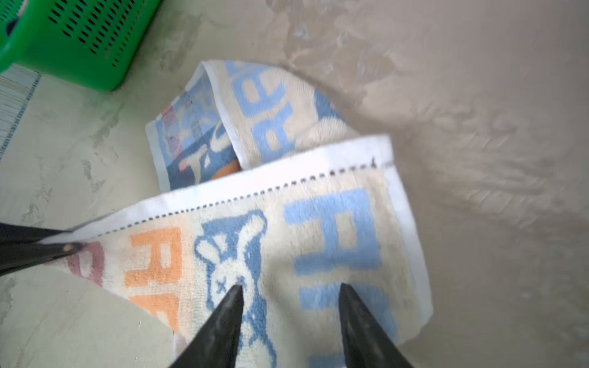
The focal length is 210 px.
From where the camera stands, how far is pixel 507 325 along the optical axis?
0.331 feet

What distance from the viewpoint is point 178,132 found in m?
0.22

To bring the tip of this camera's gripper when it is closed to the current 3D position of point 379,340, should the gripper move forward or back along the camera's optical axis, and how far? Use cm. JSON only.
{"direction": "back", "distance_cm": 3.1}

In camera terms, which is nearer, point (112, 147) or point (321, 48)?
point (321, 48)

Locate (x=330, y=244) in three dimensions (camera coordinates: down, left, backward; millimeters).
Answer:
(31, -21, -109)

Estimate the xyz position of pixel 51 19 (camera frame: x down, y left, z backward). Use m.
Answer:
(-0.152, 0.240, -0.207)

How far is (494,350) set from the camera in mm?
101

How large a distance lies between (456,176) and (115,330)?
30.7 cm

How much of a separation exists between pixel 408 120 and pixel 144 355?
0.28 m

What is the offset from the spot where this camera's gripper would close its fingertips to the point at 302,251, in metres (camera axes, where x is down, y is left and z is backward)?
(-0.015, -0.007, -0.018)

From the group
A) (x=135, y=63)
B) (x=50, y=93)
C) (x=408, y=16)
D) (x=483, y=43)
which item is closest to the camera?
(x=483, y=43)

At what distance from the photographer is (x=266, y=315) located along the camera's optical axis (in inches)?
4.38

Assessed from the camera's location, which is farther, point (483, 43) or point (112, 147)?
point (112, 147)

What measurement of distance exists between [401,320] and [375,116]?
115mm

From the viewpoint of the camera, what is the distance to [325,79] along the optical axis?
16.7 centimetres

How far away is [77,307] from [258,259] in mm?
256

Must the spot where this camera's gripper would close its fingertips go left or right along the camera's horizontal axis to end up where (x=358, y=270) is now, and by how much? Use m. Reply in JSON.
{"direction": "right", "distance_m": 0.035}

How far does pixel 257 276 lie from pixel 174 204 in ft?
0.25

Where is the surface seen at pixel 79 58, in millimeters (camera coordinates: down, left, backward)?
(-132, 243, -237)

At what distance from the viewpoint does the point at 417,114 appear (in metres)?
0.14

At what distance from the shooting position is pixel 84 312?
219mm

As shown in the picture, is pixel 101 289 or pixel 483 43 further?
pixel 101 289

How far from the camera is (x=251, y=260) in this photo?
0.12 meters

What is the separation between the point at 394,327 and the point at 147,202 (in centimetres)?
16.7

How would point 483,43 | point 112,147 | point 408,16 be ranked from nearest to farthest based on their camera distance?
point 483,43, point 408,16, point 112,147

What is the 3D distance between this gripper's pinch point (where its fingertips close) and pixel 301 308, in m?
0.02

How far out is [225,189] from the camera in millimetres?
133
